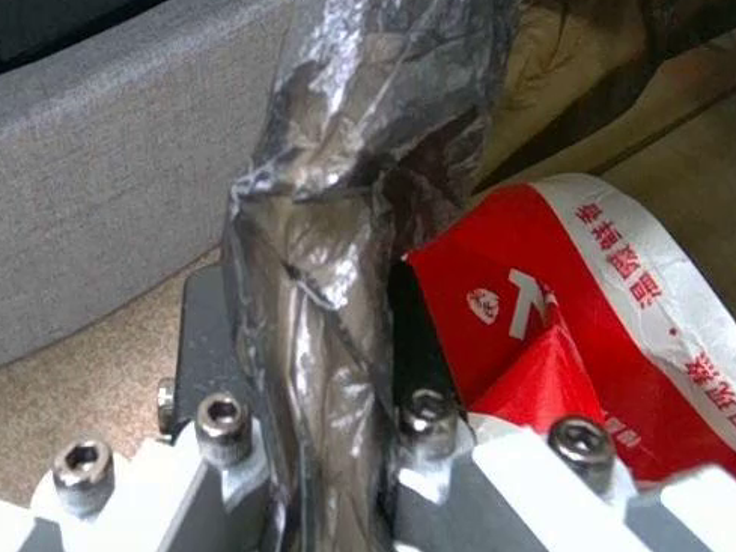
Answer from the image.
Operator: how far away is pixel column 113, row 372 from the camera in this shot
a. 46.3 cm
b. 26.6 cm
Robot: a
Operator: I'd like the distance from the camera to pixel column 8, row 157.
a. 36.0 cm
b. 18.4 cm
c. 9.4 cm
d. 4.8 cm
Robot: a
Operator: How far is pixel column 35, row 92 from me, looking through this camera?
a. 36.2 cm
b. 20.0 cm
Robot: a
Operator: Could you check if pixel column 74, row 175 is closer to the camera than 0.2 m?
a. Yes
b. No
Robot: b
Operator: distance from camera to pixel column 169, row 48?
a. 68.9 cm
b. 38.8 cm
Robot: b
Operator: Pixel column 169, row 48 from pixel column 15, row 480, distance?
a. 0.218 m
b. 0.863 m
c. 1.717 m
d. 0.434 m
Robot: a
